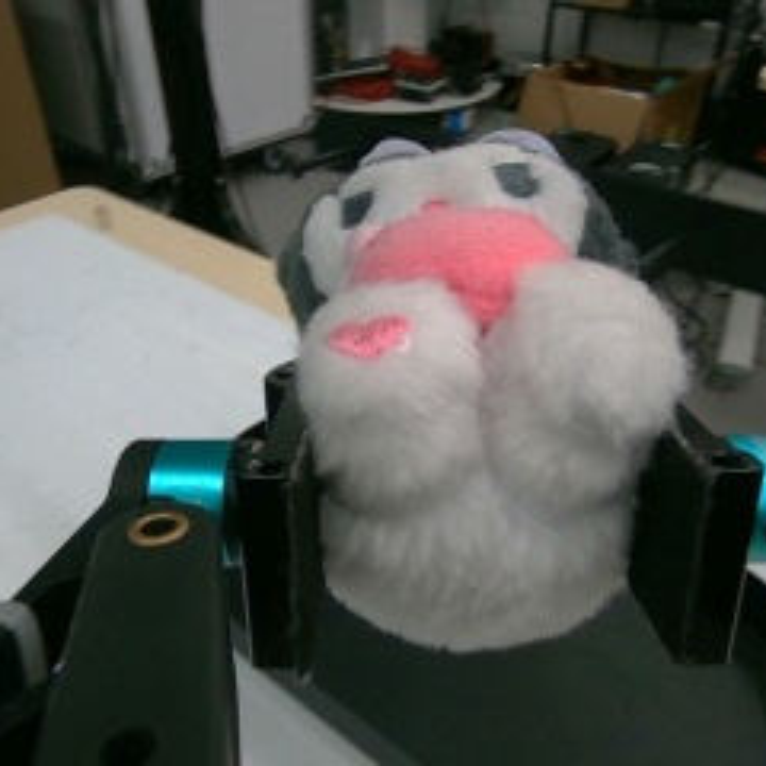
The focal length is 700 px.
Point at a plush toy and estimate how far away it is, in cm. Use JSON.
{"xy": [493, 368], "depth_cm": 7.6}
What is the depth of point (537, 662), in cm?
29.7
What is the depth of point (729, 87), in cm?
246.2
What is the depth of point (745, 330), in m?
1.574
